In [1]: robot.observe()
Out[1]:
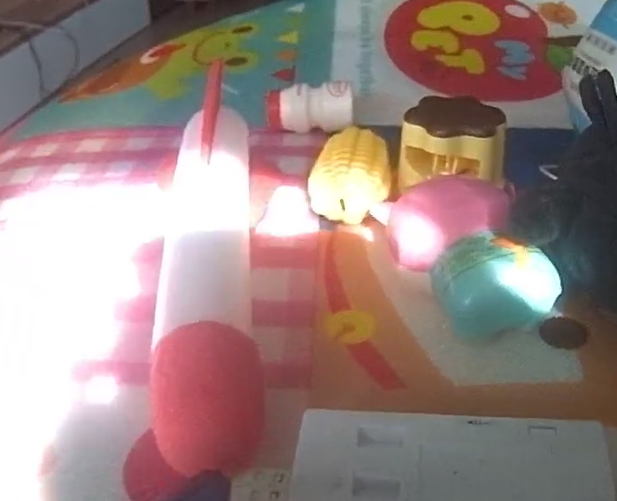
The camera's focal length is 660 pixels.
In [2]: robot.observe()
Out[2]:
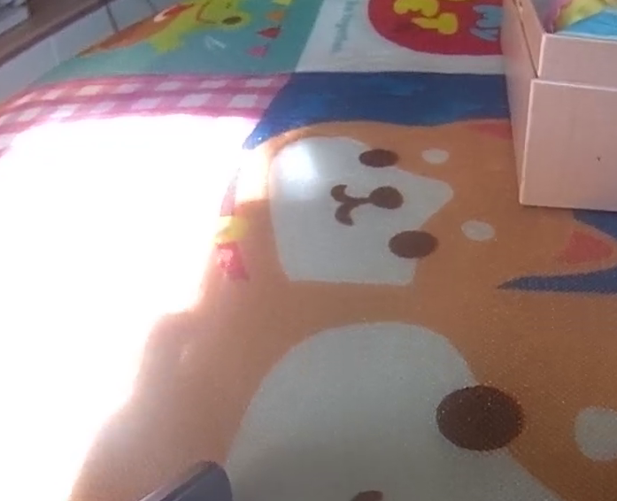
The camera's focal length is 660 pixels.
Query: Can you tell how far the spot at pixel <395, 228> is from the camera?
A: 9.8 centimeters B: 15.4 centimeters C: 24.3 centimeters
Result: C
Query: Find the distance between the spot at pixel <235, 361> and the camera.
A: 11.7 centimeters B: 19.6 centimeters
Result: B
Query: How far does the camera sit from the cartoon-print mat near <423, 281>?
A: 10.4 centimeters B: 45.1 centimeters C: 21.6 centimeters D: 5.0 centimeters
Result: C
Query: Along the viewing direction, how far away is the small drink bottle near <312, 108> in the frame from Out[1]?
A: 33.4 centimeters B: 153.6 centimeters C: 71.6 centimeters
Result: A
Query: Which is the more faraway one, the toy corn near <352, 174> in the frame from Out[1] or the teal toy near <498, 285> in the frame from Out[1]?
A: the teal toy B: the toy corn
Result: B
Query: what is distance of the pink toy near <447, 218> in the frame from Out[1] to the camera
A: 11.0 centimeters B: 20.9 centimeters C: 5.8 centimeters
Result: B
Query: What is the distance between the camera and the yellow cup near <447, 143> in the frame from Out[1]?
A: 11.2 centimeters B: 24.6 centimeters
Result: B
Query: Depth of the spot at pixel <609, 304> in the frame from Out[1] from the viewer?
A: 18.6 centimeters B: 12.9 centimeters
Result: A
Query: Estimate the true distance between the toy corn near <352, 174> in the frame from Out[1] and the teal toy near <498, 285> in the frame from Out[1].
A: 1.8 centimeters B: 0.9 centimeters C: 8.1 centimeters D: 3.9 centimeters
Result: C
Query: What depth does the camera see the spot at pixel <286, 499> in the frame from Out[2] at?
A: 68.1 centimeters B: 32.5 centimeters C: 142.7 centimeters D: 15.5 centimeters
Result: D
